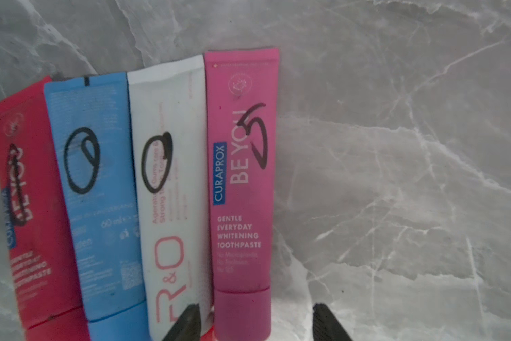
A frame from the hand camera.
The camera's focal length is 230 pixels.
How far is the pink toothpaste tube seen at x=241, y=73 from me, looking through this camera? Answer: approximately 13.3cm
What would it take, sideways and vertically, for the arm to point at the pink toothpaste tube seen at x=241, y=73? Answer: 1.2cm to the left, 8.3cm up
